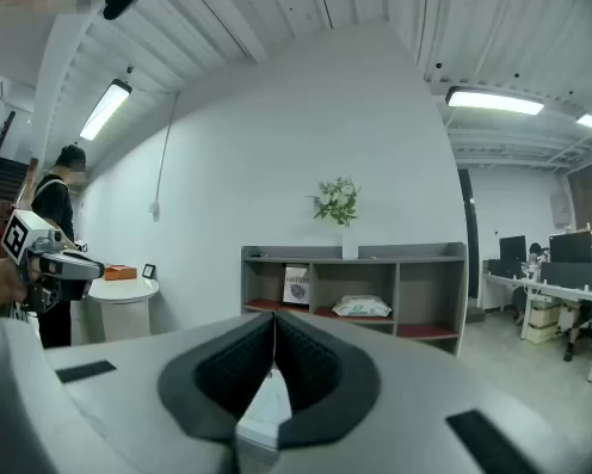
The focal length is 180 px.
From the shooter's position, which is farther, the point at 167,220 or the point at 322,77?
the point at 167,220

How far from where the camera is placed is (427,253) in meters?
0.678

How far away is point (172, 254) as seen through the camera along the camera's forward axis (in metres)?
1.117

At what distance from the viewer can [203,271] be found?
101.7 cm

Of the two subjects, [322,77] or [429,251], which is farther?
[322,77]

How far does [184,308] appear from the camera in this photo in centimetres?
105.5

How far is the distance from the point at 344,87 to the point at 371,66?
0.249 m

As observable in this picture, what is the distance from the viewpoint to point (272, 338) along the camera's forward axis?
0.105 metres

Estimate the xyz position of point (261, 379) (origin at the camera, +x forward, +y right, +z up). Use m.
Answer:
(0.093, -0.018, -0.086)

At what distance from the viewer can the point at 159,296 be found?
1.147m

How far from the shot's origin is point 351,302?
0.677 meters

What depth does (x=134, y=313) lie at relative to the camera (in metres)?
0.728

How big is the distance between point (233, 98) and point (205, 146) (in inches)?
16.56

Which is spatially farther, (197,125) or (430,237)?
(197,125)

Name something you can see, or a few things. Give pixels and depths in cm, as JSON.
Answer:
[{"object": "potted plant", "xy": [338, 203], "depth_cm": 64.2}]

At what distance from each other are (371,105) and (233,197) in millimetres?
913

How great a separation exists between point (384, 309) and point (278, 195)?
692 mm

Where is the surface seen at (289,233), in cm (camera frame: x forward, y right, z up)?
(87.0, -3.1, 1.6)
